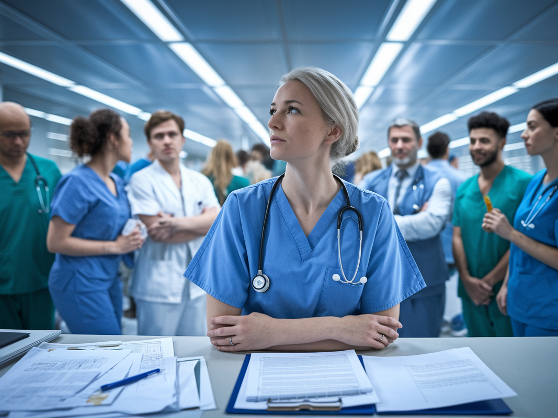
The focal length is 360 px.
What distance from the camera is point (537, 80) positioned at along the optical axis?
4.40 m

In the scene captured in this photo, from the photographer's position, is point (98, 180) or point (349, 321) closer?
point (349, 321)

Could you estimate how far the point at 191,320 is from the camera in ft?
6.81

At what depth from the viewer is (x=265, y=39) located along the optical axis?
3.42 meters

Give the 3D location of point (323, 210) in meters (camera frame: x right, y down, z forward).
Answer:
(0.15, 0.00, 1.19)

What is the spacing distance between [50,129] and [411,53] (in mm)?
7077

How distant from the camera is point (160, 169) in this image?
84.8 inches

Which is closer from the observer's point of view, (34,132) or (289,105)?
(289,105)

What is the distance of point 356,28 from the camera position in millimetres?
3092

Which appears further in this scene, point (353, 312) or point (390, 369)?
point (353, 312)

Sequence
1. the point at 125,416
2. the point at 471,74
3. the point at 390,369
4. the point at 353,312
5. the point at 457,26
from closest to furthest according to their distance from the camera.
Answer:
1. the point at 125,416
2. the point at 390,369
3. the point at 353,312
4. the point at 457,26
5. the point at 471,74

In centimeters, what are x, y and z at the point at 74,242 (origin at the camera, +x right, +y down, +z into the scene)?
(-99, 16, 180)

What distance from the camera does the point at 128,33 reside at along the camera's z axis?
10.8ft

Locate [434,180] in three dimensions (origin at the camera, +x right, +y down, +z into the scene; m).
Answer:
(0.99, -0.18, 2.21)

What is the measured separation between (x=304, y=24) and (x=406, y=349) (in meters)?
2.85

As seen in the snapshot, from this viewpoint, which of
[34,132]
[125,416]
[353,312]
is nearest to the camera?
[125,416]

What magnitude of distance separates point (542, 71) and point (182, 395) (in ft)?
16.8

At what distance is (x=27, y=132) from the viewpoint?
2.14m

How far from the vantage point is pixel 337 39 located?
3.36 meters

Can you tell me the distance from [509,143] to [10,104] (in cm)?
1101

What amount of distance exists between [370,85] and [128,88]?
3388 mm

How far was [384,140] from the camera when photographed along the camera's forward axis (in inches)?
402

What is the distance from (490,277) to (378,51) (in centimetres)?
263
